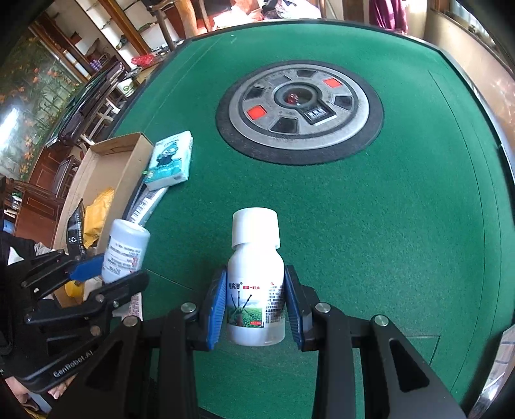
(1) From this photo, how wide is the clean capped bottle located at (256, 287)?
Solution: 3.1 cm
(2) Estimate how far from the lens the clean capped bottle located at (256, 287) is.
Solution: 9.7 cm
